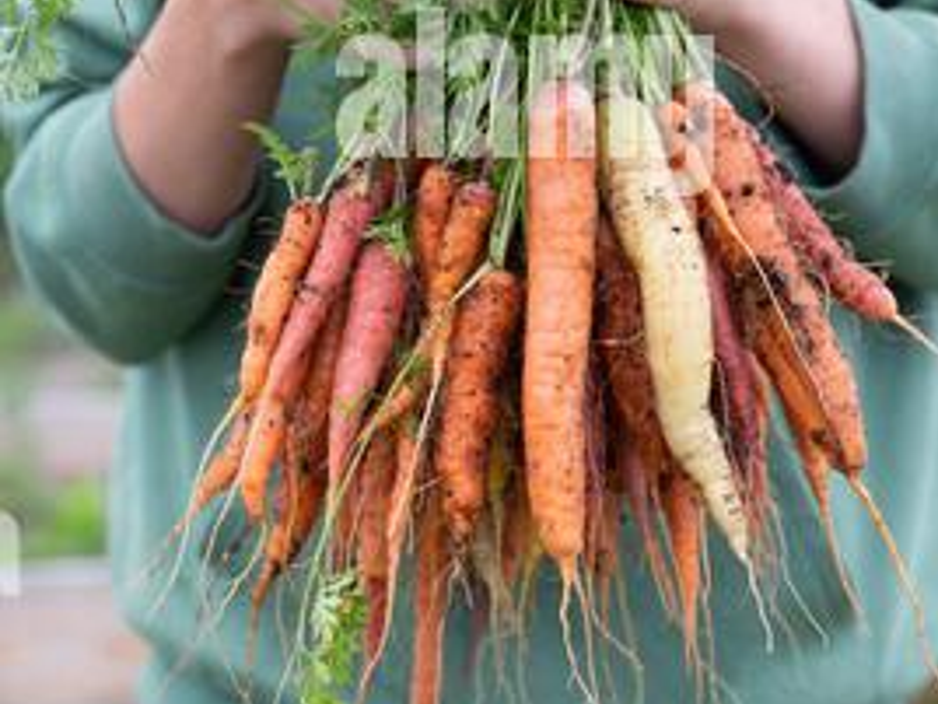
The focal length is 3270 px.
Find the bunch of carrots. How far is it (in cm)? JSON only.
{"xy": [547, 373], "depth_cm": 122.5}
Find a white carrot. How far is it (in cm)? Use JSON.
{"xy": [670, 302], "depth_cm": 122.8}
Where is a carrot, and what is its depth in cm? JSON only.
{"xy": [558, 316], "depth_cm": 122.3}
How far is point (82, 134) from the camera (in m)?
1.370
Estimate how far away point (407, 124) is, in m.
1.235
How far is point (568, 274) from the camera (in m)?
1.223
